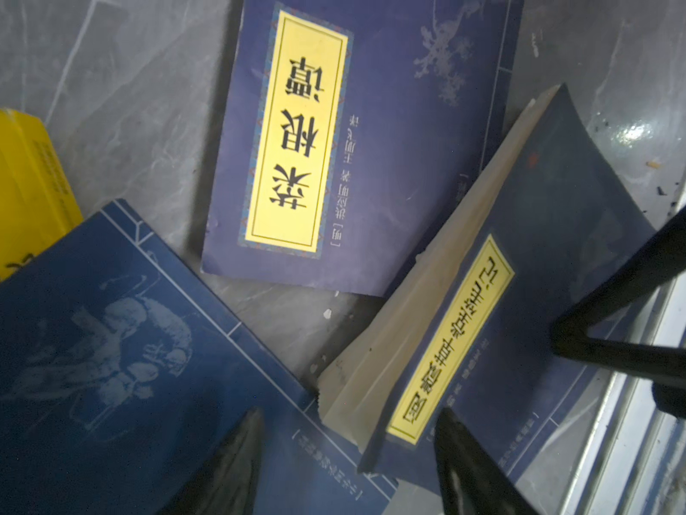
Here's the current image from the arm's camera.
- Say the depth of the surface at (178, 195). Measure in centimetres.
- around 13.5 centimetres
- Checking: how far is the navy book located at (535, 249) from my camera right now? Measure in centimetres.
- around 14.3 centimetres
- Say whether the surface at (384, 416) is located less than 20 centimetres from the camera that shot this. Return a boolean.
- true
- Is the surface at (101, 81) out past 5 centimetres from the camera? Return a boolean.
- true
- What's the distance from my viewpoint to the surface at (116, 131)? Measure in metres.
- around 0.130 metres
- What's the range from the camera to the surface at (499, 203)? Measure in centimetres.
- around 13.2 centimetres
